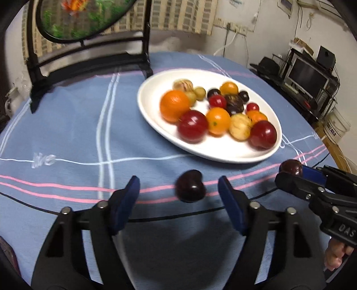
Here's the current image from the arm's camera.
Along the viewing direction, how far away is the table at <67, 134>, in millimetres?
162 millimetres

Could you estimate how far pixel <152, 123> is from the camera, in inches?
6.0 inches

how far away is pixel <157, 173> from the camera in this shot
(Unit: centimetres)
14.7 centimetres

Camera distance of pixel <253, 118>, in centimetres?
18.9 centimetres

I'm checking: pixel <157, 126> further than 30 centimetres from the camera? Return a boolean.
false

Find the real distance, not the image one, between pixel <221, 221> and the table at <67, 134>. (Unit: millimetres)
242 millimetres

